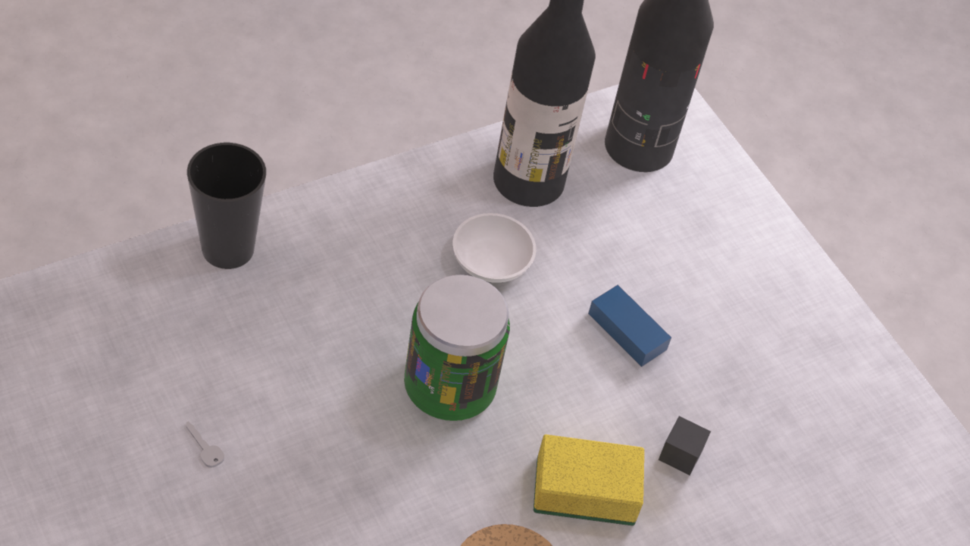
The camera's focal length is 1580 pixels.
How far into the scene is the key at (208, 450), counting from the camera? Tell me briefly.
Answer:
Roughly 1.41 m from the viewpoint.
Give me the range from the camera to the sponge at (589, 480). Tell me briefly.
Answer:
Somewhere near 1.40 m.
Camera-to-bowl at (494, 247) range? Tell me briefly.
Answer:
1.59 m.
Estimate depth: the spot at (498, 274). Tell me briefly.
Answer:
1.57 m from the camera.
So how far away from us is the spot at (793, 13) in this picture? Answer in a sentence.
Answer:
It's 2.85 m away.
From the camera, how far is the cube at (684, 445)? Tell me briefly.
Answer:
1.44 m or so.
Guess how far the spot at (652, 327) is from the lens. Tell me briefly.
Answer:
Depth: 1.53 m.
